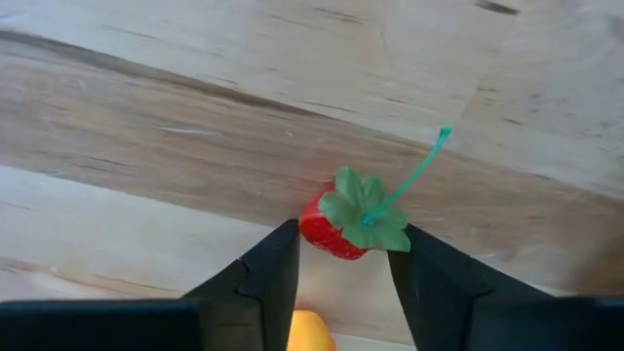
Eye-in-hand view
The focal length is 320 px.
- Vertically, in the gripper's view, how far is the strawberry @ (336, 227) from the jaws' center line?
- up by 1.2 cm
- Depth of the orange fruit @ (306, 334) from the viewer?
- 11.7 cm
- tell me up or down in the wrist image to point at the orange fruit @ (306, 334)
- down
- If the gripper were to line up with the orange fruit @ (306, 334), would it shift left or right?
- left
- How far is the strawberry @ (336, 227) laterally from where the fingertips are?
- left by 0.5 cm
